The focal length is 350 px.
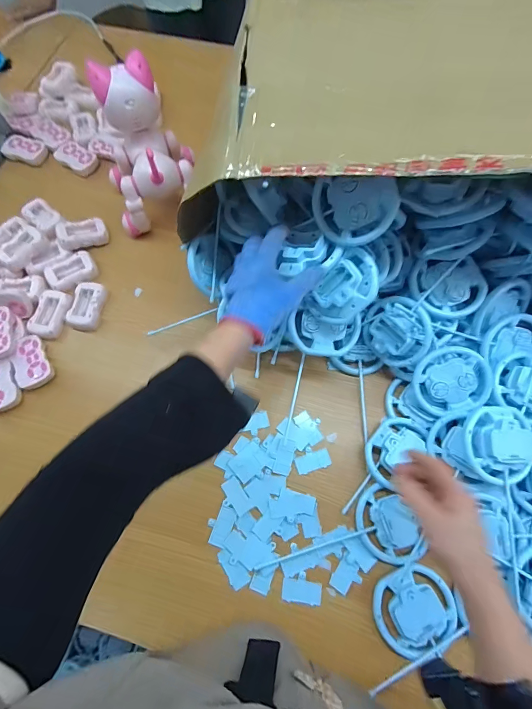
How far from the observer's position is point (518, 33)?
35.8 cm

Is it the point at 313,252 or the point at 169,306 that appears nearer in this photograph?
the point at 313,252

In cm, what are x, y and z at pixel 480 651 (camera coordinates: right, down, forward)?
(18.7, 25.9, 30.4)

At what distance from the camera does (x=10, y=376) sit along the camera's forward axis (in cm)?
57.7

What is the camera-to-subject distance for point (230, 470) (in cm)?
52.9

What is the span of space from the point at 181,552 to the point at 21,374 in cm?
38.8

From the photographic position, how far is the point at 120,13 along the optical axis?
4.257 ft

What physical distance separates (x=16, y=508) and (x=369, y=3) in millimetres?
593

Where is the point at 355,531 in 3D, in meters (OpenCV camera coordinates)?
(0.127, 0.251, 0.493)

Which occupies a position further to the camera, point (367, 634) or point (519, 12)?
point (367, 634)

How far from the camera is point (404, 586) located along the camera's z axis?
0.455 m

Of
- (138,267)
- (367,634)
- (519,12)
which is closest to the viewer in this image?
(519,12)

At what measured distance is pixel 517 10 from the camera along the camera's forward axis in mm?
356

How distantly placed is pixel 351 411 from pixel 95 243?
576 millimetres

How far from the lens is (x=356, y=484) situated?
520mm

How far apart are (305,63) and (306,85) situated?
22 mm

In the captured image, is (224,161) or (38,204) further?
(38,204)

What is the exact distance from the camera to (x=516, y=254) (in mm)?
499

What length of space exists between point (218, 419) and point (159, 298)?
0.401m

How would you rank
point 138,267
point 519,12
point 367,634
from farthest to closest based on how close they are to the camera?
point 138,267
point 367,634
point 519,12

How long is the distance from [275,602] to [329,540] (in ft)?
0.355

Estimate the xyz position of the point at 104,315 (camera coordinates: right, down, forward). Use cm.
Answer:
(-29.4, -7.1, 63.6)

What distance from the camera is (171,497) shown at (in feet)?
1.773
